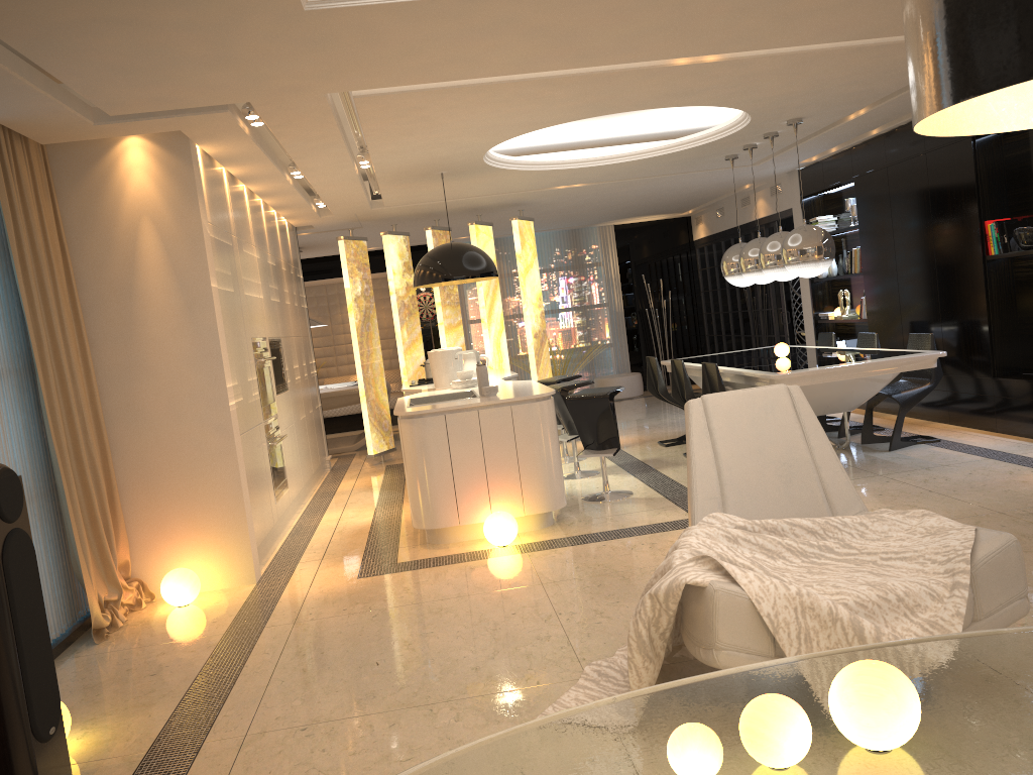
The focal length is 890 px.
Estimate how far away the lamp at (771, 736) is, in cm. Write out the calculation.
Endpoints: (775, 693), (775, 769)
Real size ~ 12.6 cm
Size in pixels = 769 - 693 = 76 px
Depth = focal length * real size / size in pixels = 890 * 12.6 / 76 = 147.6 cm
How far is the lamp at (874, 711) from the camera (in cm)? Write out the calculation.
Endpoints: (828, 705), (920, 705)
Real size ~ 15.4 cm
Size in pixels = 920 - 828 = 92 px
Depth = focal length * real size / size in pixels = 890 * 15.4 / 92 = 149.0 cm
